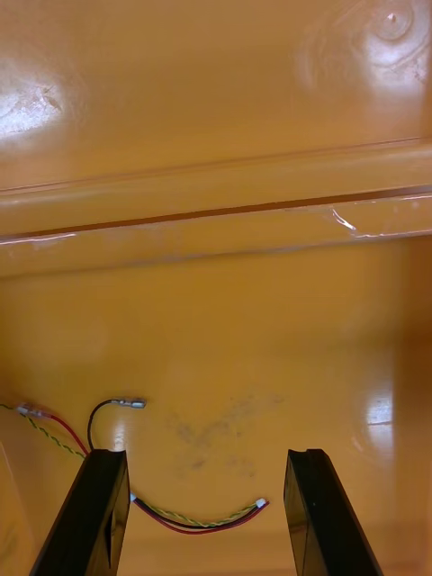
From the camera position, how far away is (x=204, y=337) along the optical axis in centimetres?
22.1

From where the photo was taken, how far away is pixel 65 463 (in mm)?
251

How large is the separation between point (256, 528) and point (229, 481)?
49 mm

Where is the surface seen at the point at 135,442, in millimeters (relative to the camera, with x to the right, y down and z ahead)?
(-50, 107, 244)

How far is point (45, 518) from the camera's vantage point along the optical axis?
26.7cm

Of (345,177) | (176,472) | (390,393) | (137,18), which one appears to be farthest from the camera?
(176,472)

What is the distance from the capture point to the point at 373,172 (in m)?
0.130

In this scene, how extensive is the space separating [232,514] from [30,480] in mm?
151

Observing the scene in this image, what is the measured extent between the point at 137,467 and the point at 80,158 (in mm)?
207

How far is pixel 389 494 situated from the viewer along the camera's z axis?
0.254 m

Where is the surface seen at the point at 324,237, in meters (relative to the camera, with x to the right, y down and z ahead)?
(0.045, -0.019, 0.137)

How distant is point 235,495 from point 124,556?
0.107m

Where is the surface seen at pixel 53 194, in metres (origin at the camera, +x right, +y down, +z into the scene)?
(-0.060, -0.036, 0.136)

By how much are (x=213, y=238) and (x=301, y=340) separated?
11.2cm

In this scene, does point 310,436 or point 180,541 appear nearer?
point 310,436

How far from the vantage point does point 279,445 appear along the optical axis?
24.3 centimetres

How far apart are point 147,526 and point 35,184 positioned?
254mm

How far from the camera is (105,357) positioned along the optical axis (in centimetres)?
22.6

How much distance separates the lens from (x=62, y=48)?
0.576 ft

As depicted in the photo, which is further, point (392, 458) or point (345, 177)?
point (392, 458)

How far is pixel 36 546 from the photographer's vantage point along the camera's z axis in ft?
0.903

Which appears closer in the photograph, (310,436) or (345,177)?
(345,177)

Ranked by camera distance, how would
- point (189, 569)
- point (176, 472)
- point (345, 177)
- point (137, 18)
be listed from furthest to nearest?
point (189, 569)
point (176, 472)
point (137, 18)
point (345, 177)
